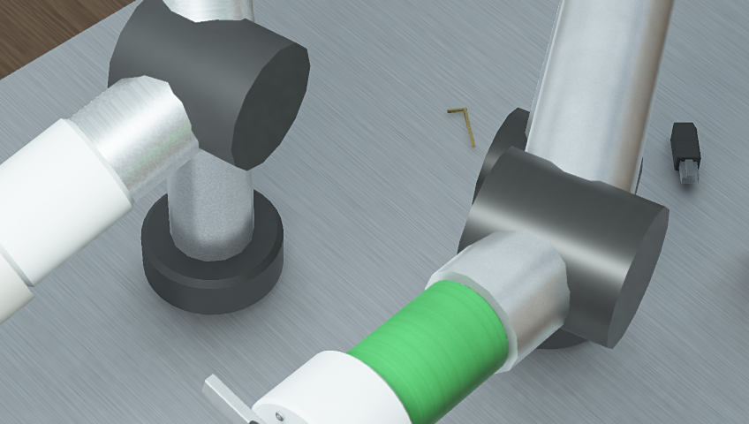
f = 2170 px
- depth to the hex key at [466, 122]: 152 centimetres
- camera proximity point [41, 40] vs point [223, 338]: Point [223, 338]
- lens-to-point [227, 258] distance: 139 centimetres
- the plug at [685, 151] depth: 149 centimetres
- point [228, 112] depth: 107 centimetres
